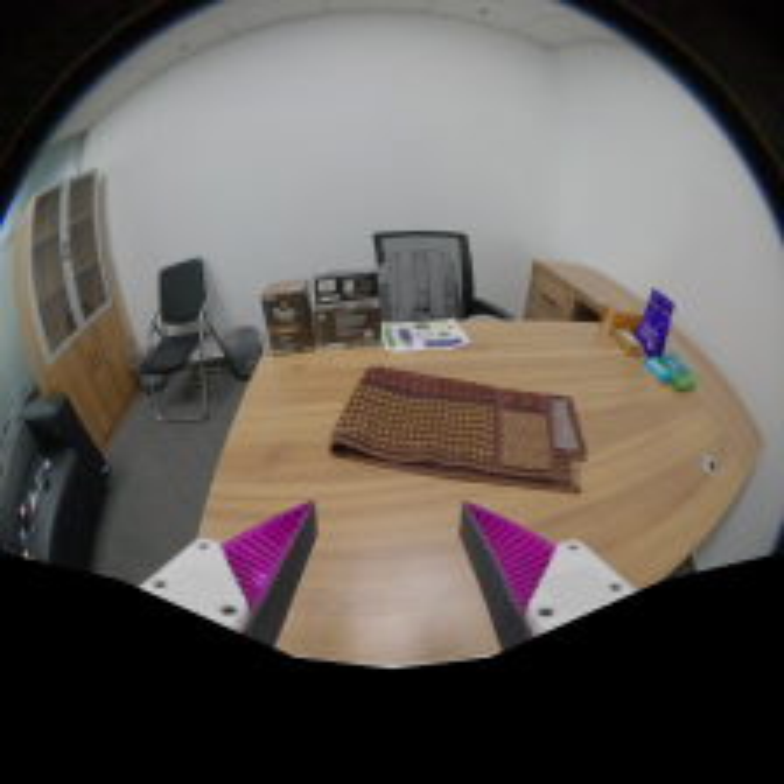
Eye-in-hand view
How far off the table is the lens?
343 millimetres
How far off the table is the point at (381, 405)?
20 millimetres
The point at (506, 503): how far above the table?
0 millimetres
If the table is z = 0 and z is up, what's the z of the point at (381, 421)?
18 millimetres
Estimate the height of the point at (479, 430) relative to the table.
15 millimetres
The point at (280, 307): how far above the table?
113 millimetres
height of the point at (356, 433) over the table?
24 millimetres
